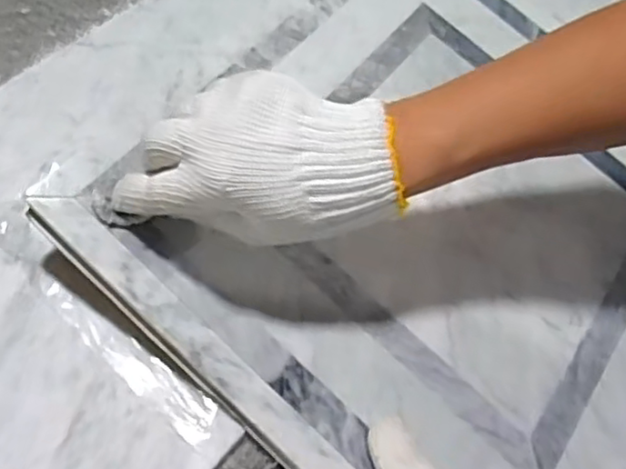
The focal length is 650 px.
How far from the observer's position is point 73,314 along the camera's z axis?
375 millimetres

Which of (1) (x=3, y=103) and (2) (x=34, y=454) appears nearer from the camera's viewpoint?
(2) (x=34, y=454)

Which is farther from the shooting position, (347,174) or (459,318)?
(459,318)

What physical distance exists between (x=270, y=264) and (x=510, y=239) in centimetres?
16.8

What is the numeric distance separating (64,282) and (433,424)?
9.03 inches

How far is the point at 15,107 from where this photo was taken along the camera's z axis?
448 millimetres

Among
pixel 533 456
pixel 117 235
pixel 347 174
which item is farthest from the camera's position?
pixel 533 456

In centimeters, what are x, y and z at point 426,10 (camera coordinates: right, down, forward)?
(8.6, -17.5, 49.9)

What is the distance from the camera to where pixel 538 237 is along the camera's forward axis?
0.46 m

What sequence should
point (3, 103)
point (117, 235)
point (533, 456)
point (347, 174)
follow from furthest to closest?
point (3, 103), point (533, 456), point (117, 235), point (347, 174)

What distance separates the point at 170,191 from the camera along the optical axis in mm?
322

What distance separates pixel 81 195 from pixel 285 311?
0.13 m

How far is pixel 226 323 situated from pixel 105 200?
96 millimetres

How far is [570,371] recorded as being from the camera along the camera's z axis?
1.402 feet

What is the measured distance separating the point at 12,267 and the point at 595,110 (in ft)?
1.11

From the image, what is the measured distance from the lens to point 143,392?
357mm

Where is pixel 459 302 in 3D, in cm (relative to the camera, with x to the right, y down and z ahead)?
(8.7, 3.9, 41.8)

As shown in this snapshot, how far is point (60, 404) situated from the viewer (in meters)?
0.35

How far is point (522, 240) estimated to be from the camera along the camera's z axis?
0.45 metres

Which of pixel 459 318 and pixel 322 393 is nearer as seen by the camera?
pixel 322 393

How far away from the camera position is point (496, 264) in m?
0.44

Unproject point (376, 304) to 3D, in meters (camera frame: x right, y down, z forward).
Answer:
(0.035, 0.039, 0.399)
